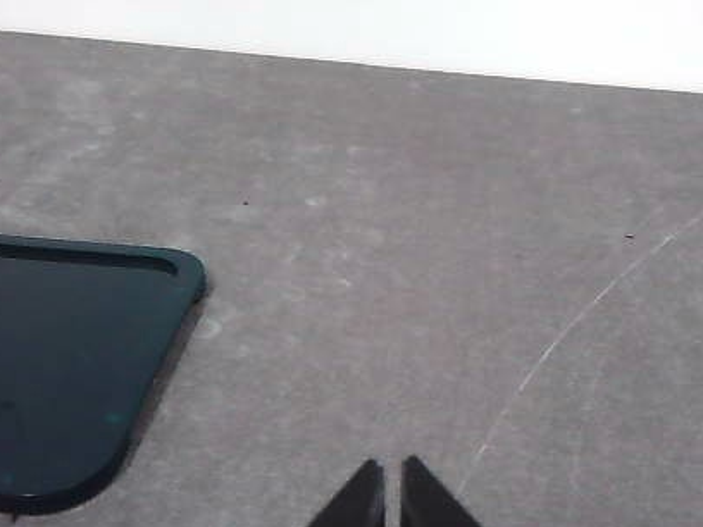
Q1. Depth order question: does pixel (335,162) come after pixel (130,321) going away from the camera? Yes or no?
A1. yes

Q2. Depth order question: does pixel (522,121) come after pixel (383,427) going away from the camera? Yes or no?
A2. yes

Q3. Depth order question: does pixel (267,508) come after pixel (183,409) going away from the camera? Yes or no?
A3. no

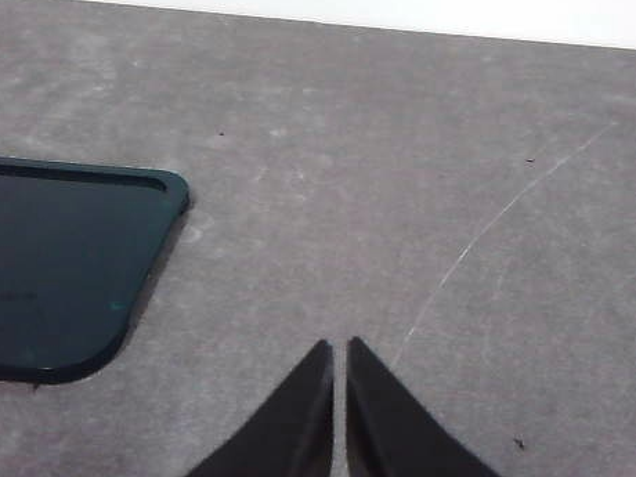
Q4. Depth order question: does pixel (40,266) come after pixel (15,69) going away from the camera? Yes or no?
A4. no

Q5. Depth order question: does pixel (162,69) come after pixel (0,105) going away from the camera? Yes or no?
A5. yes

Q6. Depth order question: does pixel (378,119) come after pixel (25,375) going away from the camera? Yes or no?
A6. yes

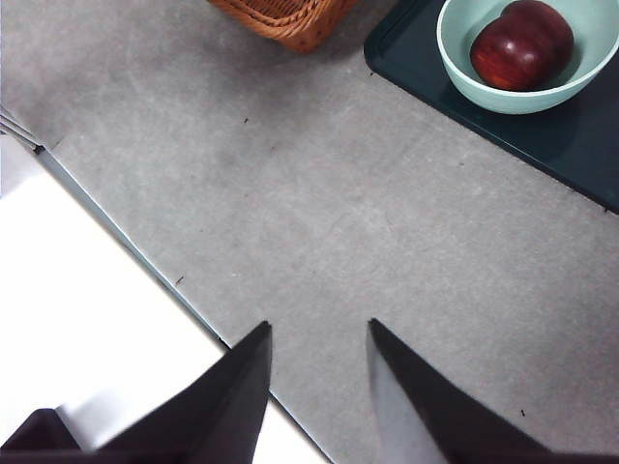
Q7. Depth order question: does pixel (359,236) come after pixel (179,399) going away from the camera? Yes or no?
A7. yes

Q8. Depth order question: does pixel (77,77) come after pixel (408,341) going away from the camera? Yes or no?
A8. yes

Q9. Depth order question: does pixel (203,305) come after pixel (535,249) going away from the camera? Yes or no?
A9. yes

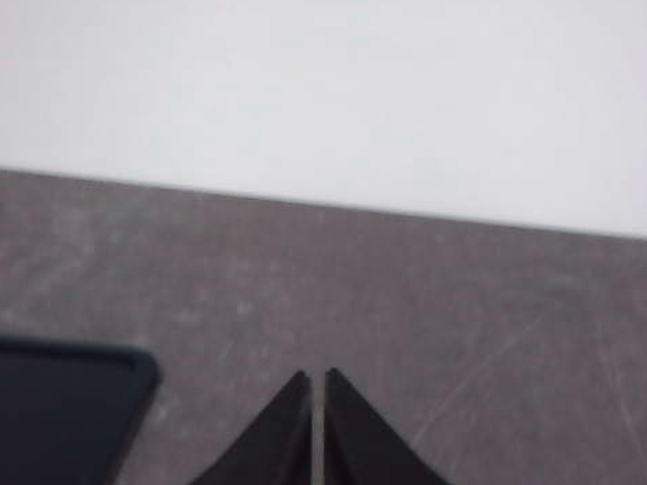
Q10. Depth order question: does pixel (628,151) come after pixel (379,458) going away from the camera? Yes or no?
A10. yes

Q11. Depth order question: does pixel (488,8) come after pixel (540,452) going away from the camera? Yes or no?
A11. yes

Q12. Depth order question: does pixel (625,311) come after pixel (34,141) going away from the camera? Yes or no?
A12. no

